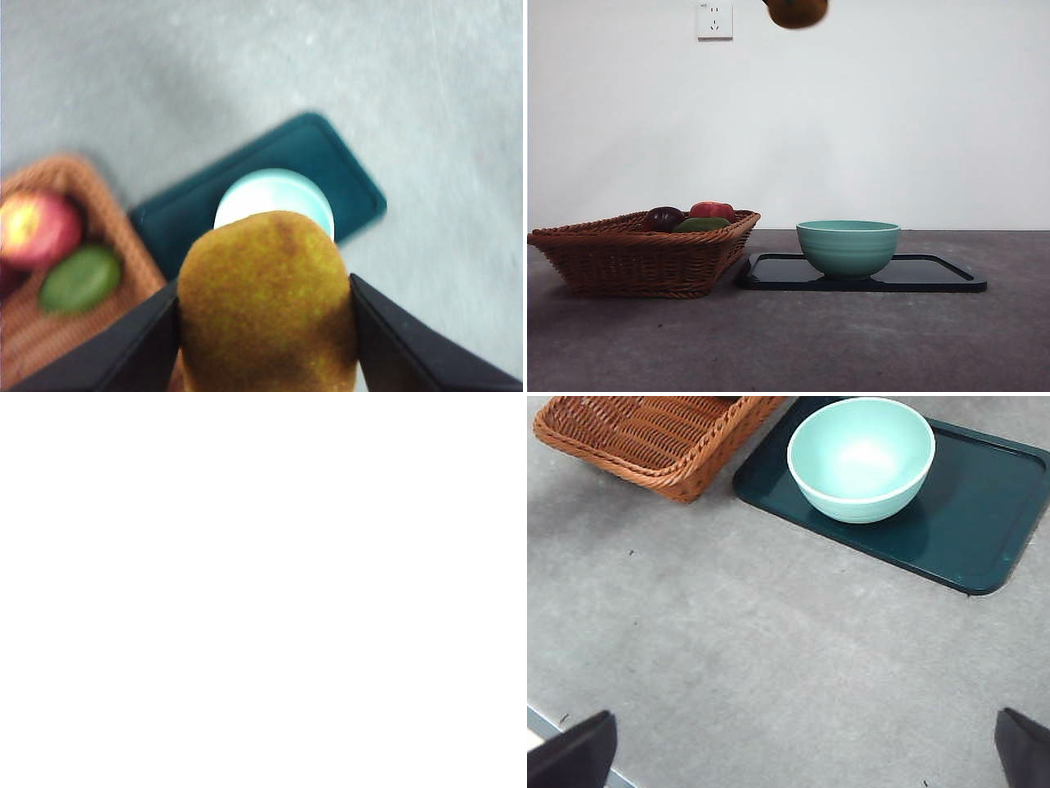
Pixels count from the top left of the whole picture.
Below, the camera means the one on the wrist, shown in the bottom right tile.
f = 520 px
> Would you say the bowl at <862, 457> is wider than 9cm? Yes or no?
Yes
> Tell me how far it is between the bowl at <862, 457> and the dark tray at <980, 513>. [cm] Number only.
11.7
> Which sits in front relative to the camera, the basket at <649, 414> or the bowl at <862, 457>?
bowl
